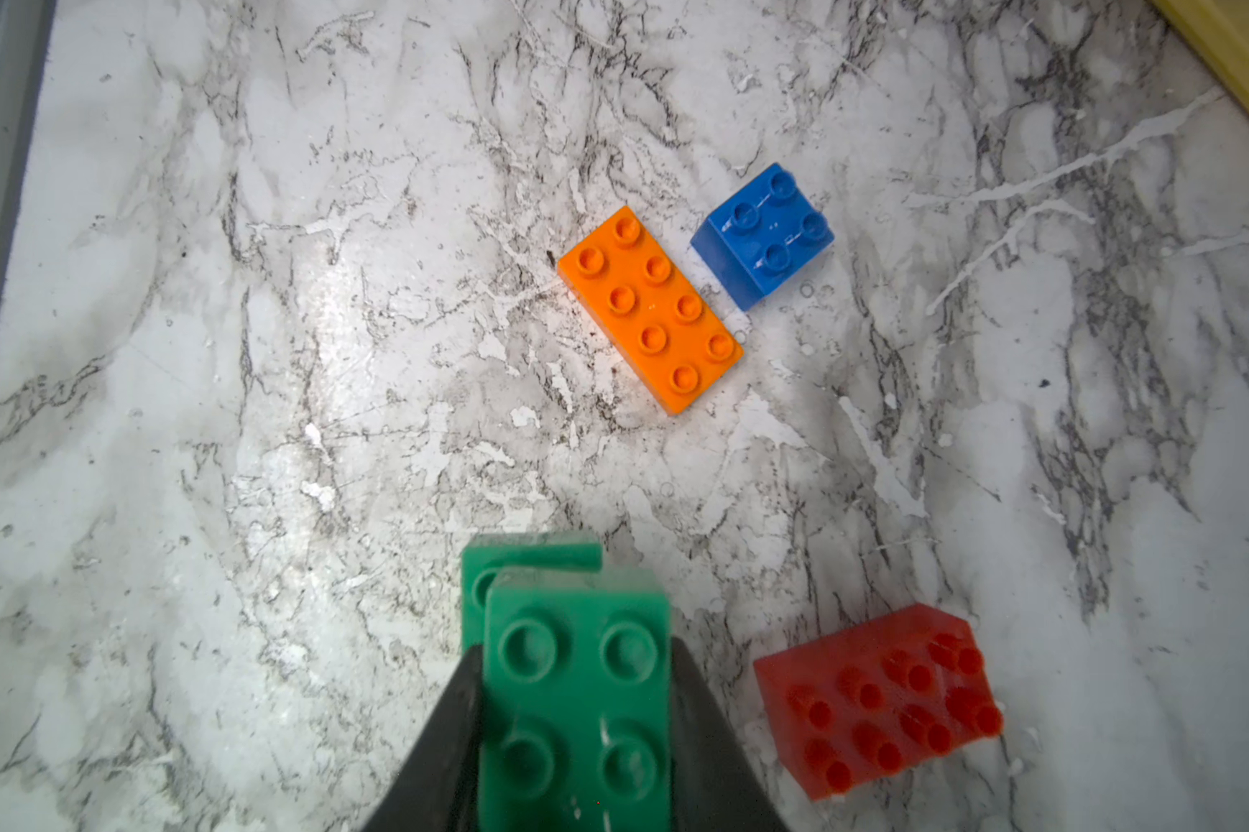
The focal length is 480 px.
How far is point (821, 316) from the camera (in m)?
0.18
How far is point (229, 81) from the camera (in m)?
0.17
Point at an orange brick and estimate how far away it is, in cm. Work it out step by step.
Position in the image: (650, 307)
Edge pixels: (589, 236), (709, 387)
Apparent size = √((709 − 589)² + (387 − 236)²) = 193 px
Physical size ≈ 6.3 cm
Depth = focal length × physical size / apparent size = 480 × 6.3 / 193 = 15.7 cm
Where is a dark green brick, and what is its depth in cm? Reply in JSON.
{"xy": [578, 700], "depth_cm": 7.7}
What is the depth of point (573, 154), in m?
0.18
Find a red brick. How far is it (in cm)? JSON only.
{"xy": [876, 700], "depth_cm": 14.4}
